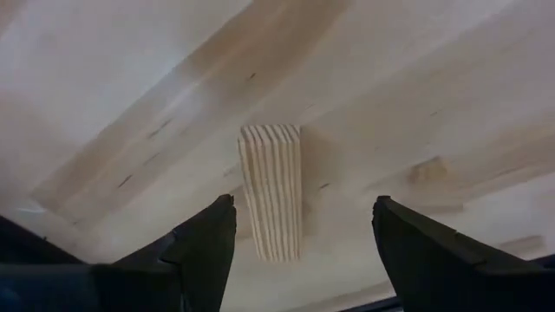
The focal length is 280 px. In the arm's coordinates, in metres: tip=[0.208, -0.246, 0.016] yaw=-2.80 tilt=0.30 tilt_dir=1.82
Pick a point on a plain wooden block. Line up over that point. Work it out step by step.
Plain wooden block: at (269, 141)
Where the gripper would land: (304, 187)
Gap right in the picture ≈ -0.014 m
Gap up in the picture ≈ 0.023 m
Picture right, in the arm's axes = (cos(yaw), sin(yaw)) = (cos(-2.80), sin(-2.80)) = (-0.942, -0.335)
Picture up, in the arm's axes = (-sin(yaw), cos(yaw)) = (0.335, -0.942)
Move = gap right × picture right + gap up × picture up = -0.014 × (-0.942, -0.335) + 0.023 × (0.335, -0.942) = (0.021, -0.017) m
New position = tip + move = (0.208, -0.246) + (0.021, -0.017) = (0.229, -0.263) m
Distance to move = √(0.021² + (-0.017)²) = 0.027 m
Lined up before moving (within 0.02 m)? 0.027 ≥ 0.02, so no
